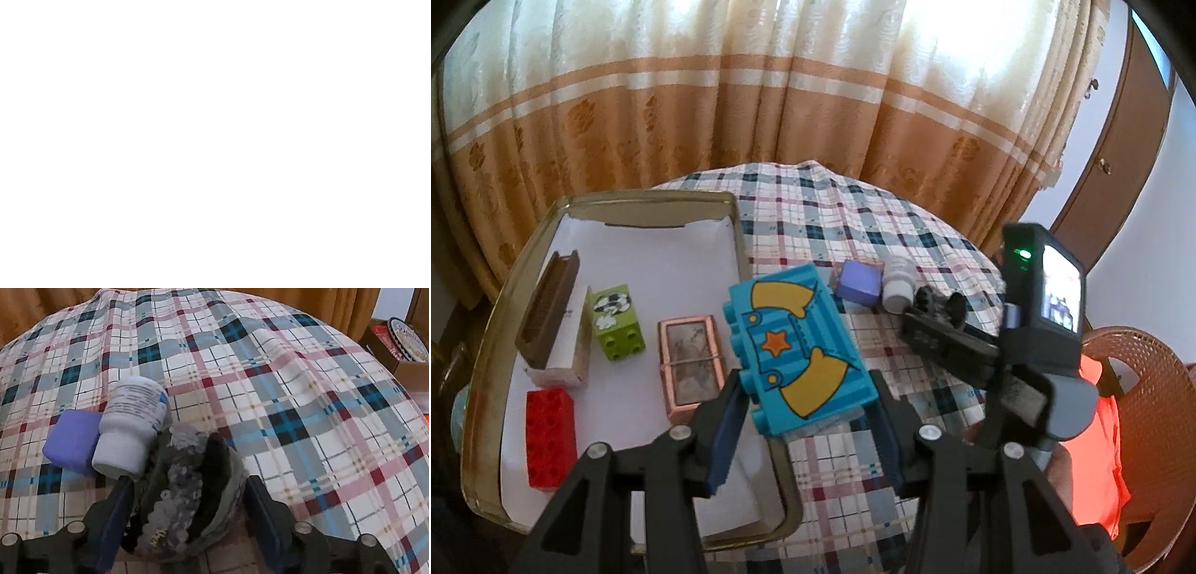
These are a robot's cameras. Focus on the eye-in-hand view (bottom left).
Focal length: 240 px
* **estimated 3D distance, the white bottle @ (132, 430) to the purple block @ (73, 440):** 1.8 inches
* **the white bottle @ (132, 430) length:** 2.4 inches
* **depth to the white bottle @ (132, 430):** 4.7 inches
